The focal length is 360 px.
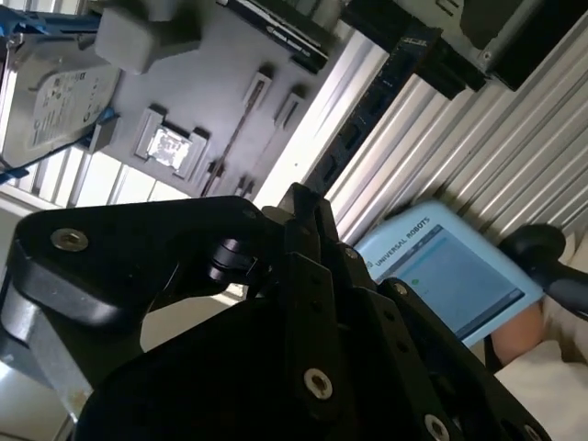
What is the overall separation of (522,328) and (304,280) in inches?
29.87

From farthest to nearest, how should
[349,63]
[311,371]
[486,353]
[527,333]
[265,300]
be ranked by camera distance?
[486,353]
[527,333]
[349,63]
[265,300]
[311,371]

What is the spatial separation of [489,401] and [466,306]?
0.414 metres

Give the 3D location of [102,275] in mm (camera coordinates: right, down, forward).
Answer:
(-36, 11, 69)

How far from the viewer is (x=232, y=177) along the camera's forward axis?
39.4 cm

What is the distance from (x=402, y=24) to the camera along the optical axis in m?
0.193

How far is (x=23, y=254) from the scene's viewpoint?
0.213 feet

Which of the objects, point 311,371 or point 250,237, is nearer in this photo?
point 311,371

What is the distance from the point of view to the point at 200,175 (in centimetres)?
39.0

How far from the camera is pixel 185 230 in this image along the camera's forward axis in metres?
0.091

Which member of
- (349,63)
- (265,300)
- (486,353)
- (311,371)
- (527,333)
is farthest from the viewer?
(486,353)

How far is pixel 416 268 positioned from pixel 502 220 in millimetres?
118

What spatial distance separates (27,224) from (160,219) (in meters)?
0.028

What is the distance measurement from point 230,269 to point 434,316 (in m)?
0.062

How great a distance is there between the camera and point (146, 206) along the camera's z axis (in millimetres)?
92

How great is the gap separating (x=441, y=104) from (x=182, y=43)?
0.818ft

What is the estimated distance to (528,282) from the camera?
42.4cm

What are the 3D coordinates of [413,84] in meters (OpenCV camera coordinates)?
(0.118, -0.133, 0.353)

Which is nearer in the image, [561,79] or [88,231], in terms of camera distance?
[88,231]

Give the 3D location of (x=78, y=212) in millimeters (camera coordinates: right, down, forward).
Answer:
(-47, -2, 79)

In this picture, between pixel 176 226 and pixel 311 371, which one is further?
pixel 176 226

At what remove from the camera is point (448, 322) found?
466mm

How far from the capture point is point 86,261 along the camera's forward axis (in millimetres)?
70
